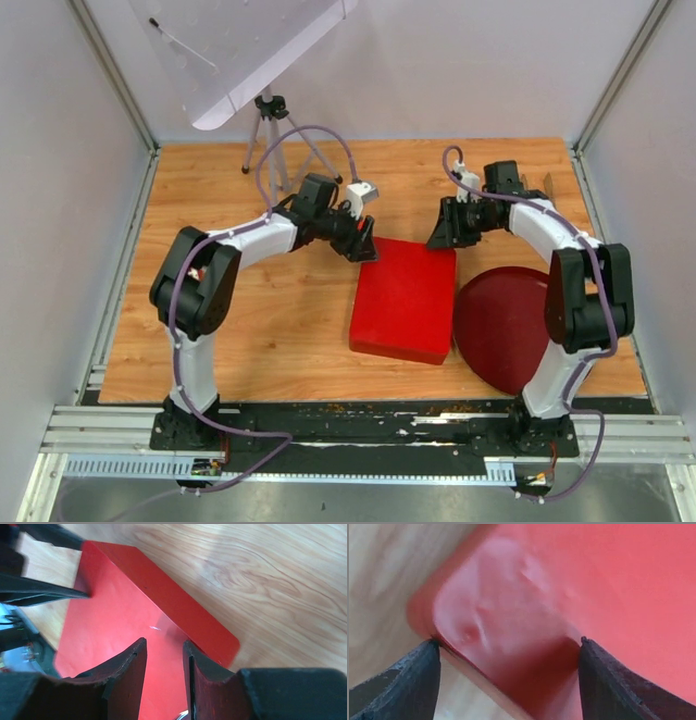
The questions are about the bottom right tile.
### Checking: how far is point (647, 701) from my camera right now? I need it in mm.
About 89 millimeters

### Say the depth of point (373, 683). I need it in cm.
About 9.7 centimeters

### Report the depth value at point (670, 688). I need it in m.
About 0.173 meters

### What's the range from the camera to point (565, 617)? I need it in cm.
About 14.9 centimeters

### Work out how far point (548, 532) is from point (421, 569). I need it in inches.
About 3.0 inches

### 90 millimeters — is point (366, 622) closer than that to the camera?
Nope

